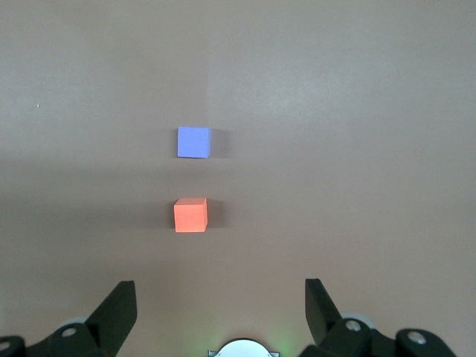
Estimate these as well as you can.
### Would a 1.2 inches gap between the fingers be wide enough for the blue block @ (194, 139)? Yes or no?
no

### the spot where the orange block @ (190, 215) is: what camera-relative move (left/right, up/down, forward/back) gets the blue block @ (194, 139) there? Give it in inches.
left 0.5 inches; down 6.1 inches; forward 1.3 inches

